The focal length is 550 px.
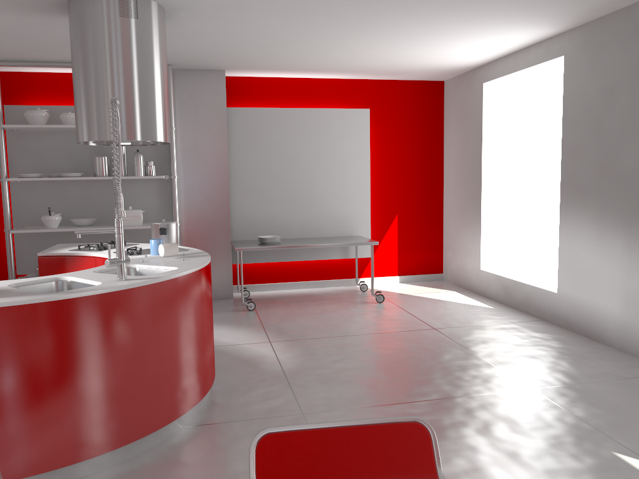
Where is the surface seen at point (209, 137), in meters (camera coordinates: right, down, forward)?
(-1.23, -1.14, 6.20)

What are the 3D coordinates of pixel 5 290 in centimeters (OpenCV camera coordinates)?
(-146, 24, 258)

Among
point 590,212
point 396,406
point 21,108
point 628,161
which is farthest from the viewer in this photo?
point 21,108

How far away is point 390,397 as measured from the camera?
11.4 feet

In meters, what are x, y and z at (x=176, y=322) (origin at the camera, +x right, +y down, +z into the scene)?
(-0.77, 0.44, 2.96)

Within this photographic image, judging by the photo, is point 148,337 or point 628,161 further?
point 628,161

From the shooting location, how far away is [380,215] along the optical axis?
7.11m

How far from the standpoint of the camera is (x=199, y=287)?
3.21 metres

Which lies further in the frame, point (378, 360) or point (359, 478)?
point (378, 360)

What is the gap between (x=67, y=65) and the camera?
5.57 metres

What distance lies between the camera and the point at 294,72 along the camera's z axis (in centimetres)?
636

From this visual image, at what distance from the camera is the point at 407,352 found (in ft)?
14.3

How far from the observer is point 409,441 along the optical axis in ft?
3.84

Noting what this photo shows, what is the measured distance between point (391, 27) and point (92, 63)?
2357 mm

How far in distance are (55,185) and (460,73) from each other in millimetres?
4806

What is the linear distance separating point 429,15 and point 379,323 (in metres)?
2.72

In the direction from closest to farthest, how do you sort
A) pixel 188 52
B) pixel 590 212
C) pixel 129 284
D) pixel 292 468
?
pixel 292 468
pixel 129 284
pixel 590 212
pixel 188 52

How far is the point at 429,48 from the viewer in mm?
5309

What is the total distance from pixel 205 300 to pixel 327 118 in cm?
376

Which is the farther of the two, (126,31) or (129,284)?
(126,31)

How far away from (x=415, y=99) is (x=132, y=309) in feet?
17.4

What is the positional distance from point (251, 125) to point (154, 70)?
258cm

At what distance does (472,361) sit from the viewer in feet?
13.5
